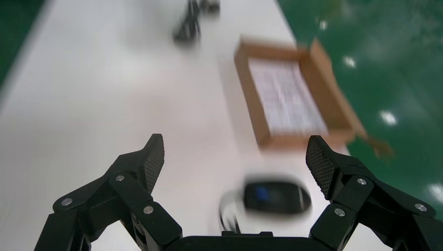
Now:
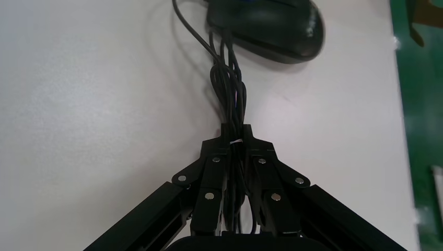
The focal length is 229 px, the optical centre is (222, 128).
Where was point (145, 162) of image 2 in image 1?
out of view
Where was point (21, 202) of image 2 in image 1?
out of view
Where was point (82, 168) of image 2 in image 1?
out of view
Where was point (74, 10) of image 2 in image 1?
[167, 196]
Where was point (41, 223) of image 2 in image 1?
out of view
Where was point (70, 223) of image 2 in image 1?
out of view
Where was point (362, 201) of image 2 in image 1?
out of view
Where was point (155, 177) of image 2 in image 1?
out of view
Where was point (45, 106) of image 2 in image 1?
out of view
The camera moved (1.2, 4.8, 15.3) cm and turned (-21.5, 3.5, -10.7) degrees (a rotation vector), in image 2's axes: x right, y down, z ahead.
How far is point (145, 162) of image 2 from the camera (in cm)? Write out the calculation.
Same point in image 1: out of view, so can't triangulate
Depth by eye: about 17.8 cm
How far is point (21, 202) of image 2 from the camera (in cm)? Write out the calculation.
Same point in image 1: out of view, so can't triangulate
Depth by eye: about 15.5 cm
